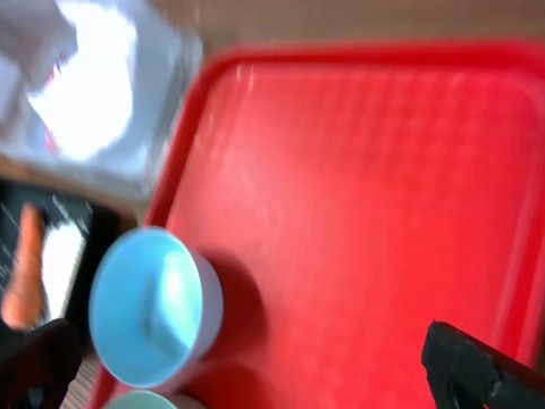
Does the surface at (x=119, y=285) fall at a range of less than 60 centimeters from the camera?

Yes.

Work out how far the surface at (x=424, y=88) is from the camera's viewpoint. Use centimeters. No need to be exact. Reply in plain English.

About 27 centimeters.

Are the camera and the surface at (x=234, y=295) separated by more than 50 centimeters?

No.

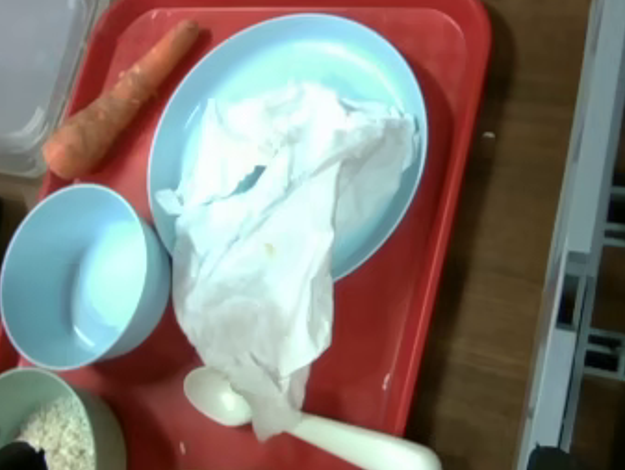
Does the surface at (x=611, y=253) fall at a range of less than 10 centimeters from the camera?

No.

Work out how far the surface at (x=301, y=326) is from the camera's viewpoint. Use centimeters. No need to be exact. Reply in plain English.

About 31 centimeters.

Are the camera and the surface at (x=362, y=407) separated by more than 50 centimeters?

No.

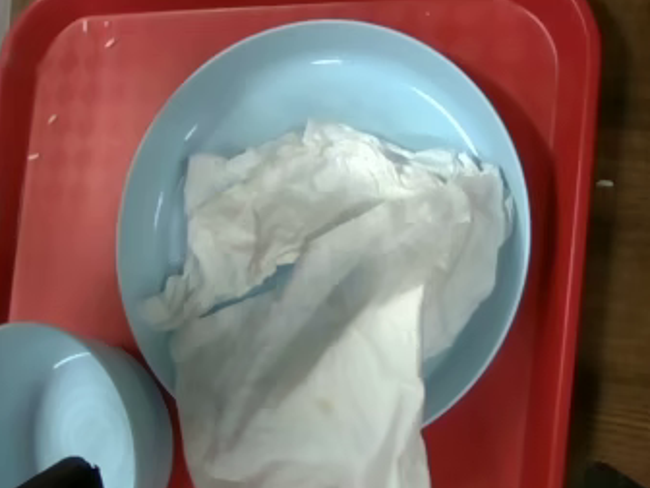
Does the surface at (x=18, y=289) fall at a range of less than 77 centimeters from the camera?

Yes.

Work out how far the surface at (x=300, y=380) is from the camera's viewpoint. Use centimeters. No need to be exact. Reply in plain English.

About 23 centimeters.

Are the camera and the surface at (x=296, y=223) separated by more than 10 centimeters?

Yes.

